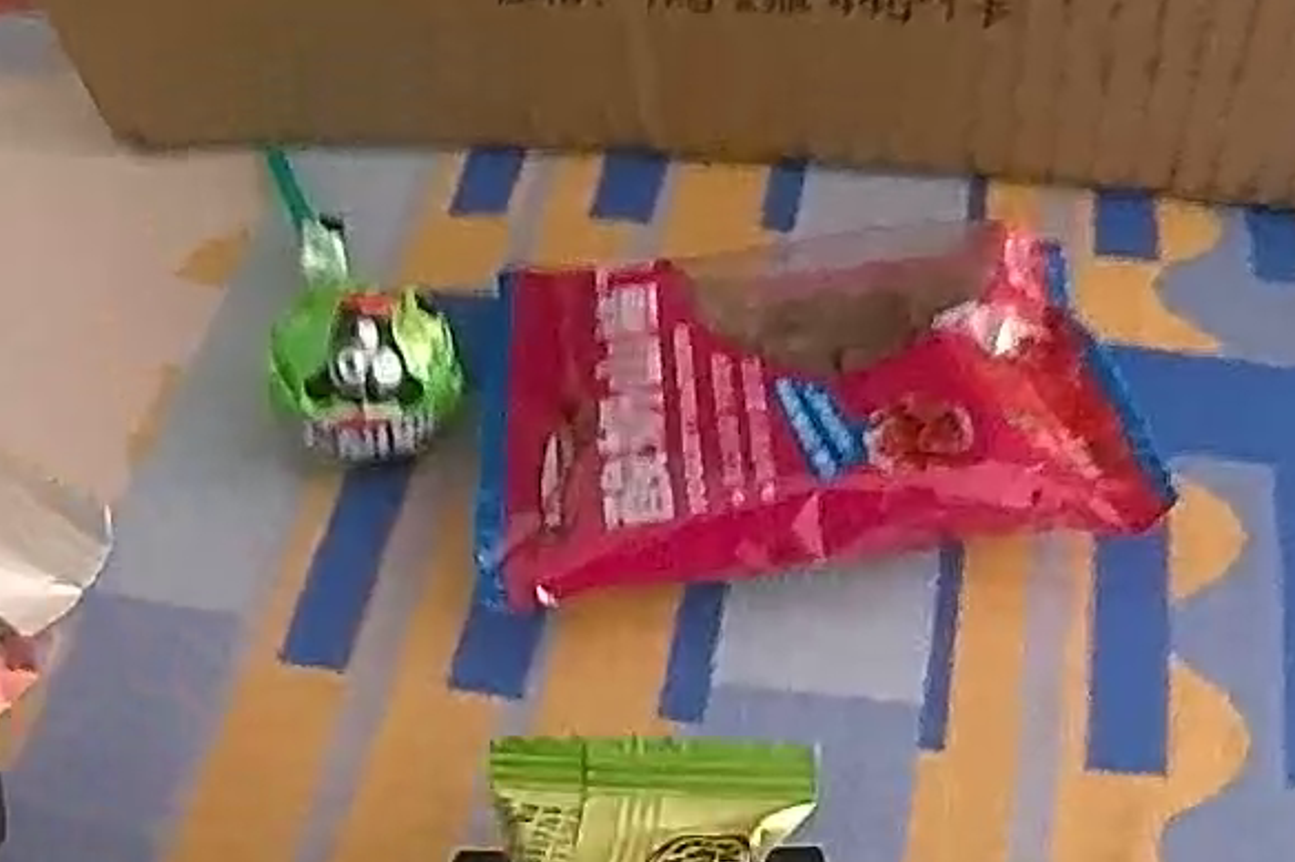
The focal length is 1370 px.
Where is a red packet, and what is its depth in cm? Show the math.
Location: (806, 404)
Edges: (483, 443), (1104, 365)
Apparent size = √((1104 - 483)² + (443 - 365)²) = 626 px
Physical size ≈ 7.8 cm
Depth = focal length × physical size / apparent size = 1370 × 7.8 / 626 = 17.1 cm
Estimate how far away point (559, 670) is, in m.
0.163
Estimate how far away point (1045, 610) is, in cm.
15.9
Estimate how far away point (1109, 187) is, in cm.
19.3
